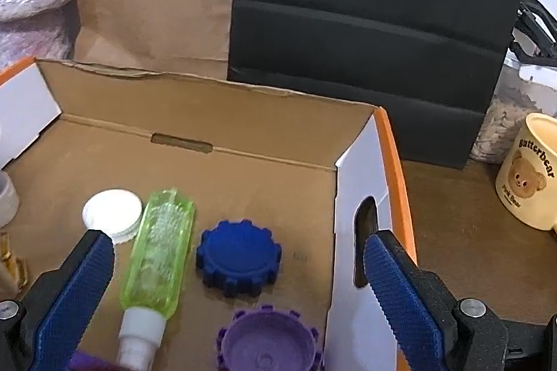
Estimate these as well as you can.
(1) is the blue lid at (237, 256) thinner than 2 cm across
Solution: no
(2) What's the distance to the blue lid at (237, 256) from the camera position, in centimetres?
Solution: 21.3 cm
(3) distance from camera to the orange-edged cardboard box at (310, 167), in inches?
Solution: 12.4 in
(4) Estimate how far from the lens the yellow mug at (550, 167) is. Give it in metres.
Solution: 0.231 m
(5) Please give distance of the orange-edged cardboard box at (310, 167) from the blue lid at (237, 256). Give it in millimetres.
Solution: 127 mm
